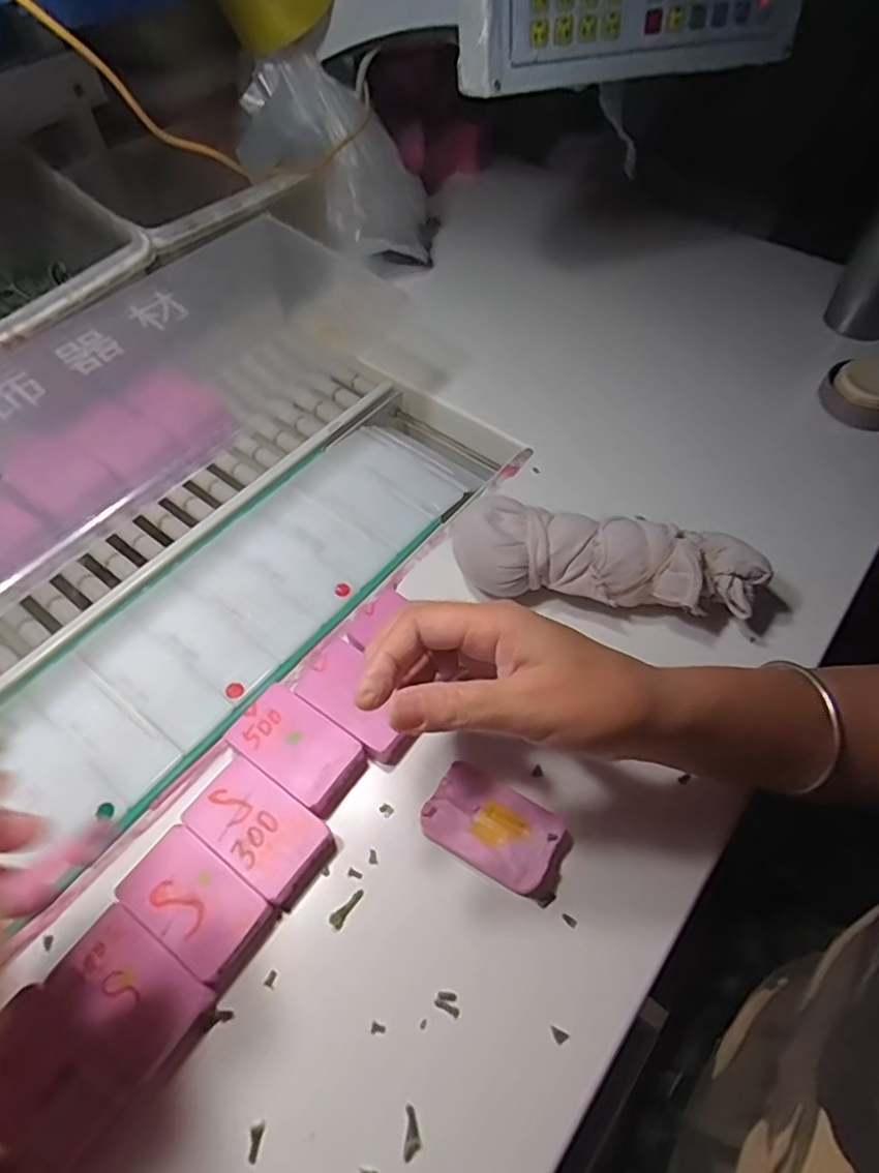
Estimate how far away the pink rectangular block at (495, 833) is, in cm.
34.7
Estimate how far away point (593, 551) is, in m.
0.391
